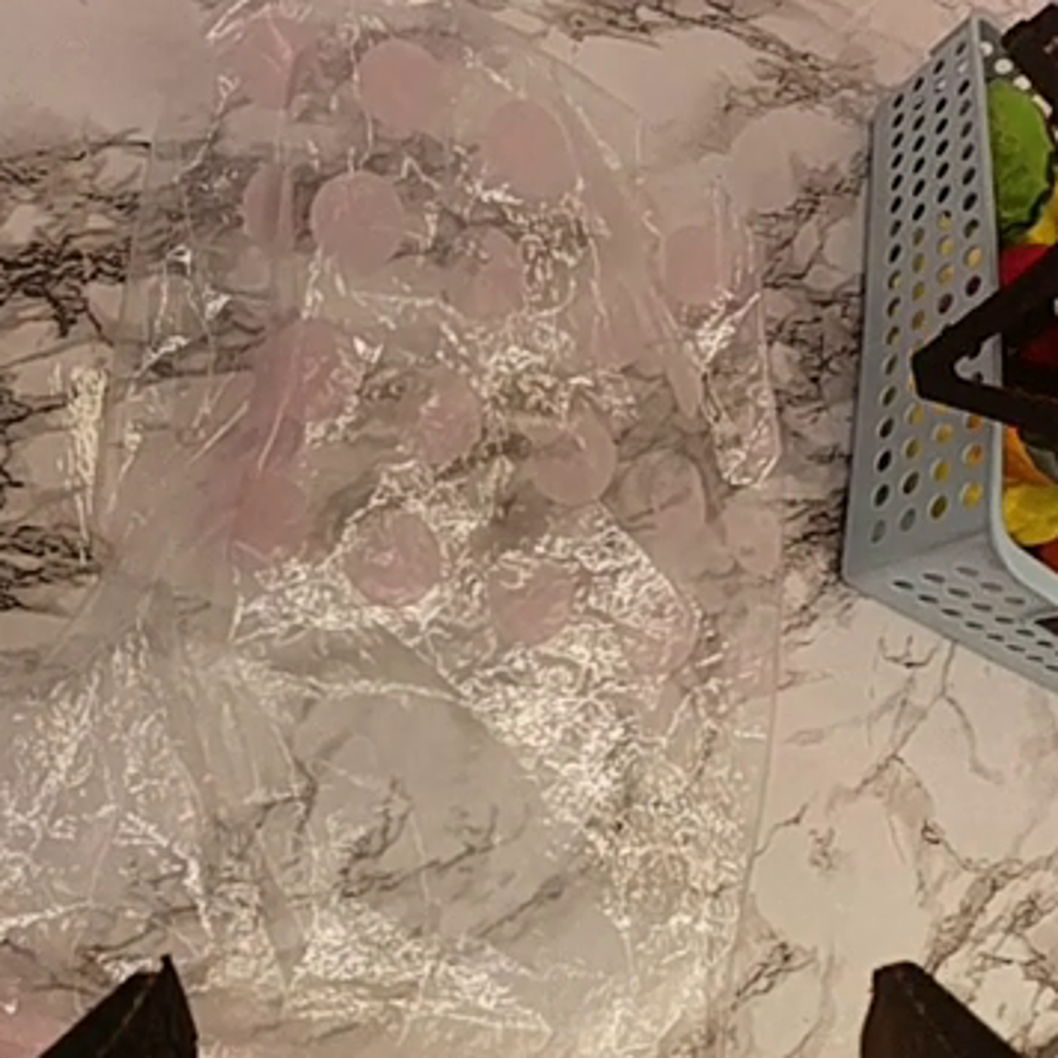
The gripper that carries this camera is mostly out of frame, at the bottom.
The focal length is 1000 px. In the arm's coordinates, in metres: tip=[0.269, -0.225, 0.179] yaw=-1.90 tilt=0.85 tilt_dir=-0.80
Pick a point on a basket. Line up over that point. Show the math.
Basket: pixel (928, 545)
Going straight down, the gripper lands at: (219, 892)
Error right in the image ≈ 0.220 m
Error up in the image ≈ 0.106 m
Image right, in the arm's axes = (cos(yaw), sin(yaw)) = (cos(-1.90), sin(-1.90)) = (-0.323, -0.946)
Image up, in the arm's axes = (-sin(yaw), cos(yaw)) = (0.946, -0.323)
Move = error right × image right + error up × image up = 0.220 × (-0.323, -0.946) + 0.106 × (0.946, -0.323) = (0.029, -0.242) m
Target = tip + move = (0.269, -0.225) + (0.029, -0.242) = (0.298, -0.467) m
Length of the move = √(0.029² + (-0.242)²) = 0.244 m
Lined up before the move (within 0.02 m)? 0.244 ≥ 0.02, so no
